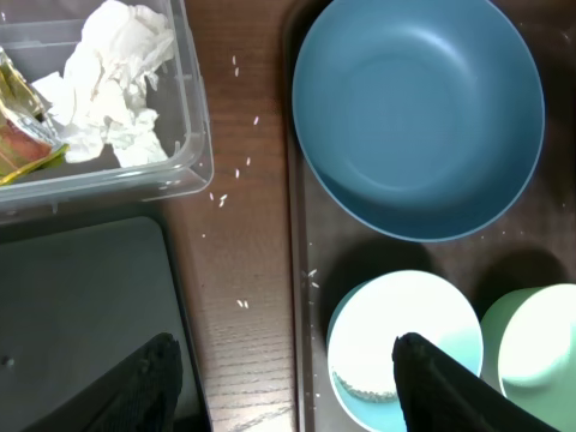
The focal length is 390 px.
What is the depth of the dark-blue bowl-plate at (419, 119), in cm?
30.3
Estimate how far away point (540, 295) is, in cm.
31.3
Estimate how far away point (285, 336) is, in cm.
31.2
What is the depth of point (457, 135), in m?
0.335
